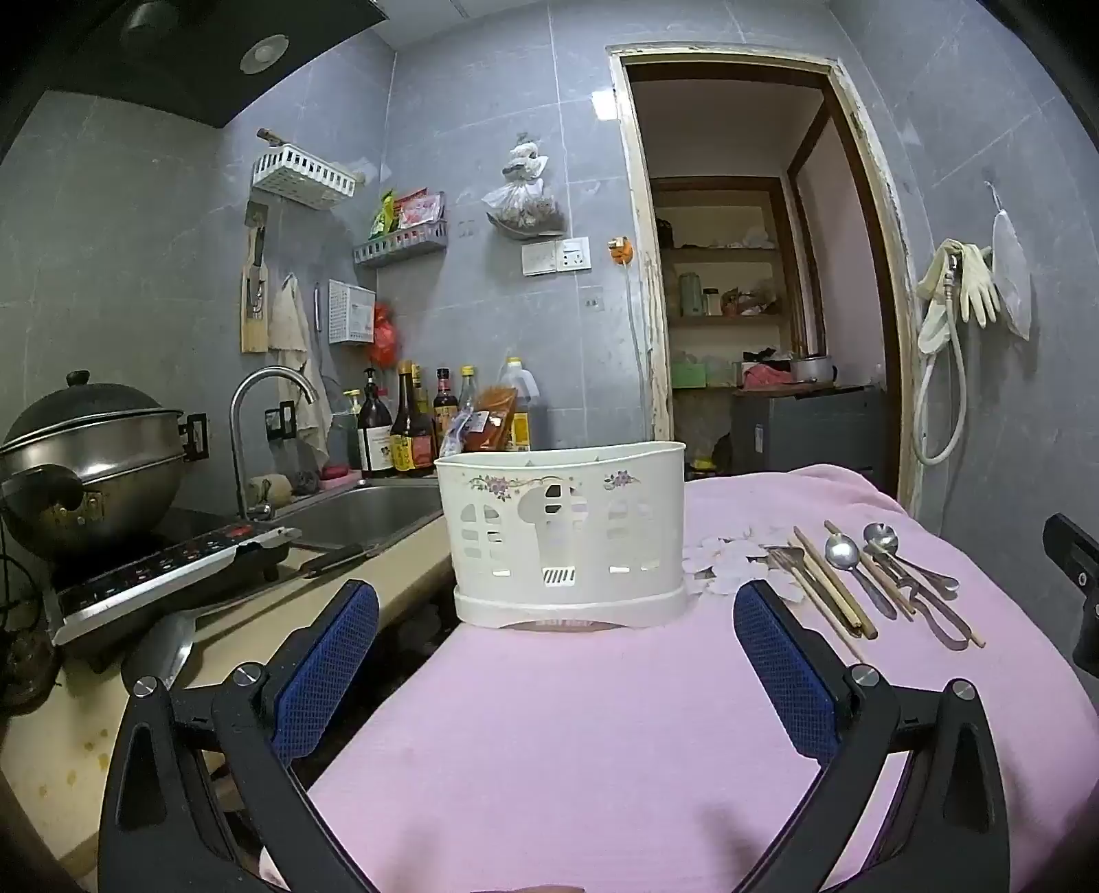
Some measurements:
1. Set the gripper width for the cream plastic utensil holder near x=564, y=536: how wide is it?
17.5 centimetres.
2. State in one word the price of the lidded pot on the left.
Unknown
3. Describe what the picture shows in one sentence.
Two gripper jaws face a cream plastic holder and a group of spoons and chopsticks on a pink cloth, in a grey-tiled kitchen with a sink, bottles and a lidded pot.
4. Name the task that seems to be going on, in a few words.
Sorting utensils into a holder
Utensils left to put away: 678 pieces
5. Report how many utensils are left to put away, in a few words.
678 pieces
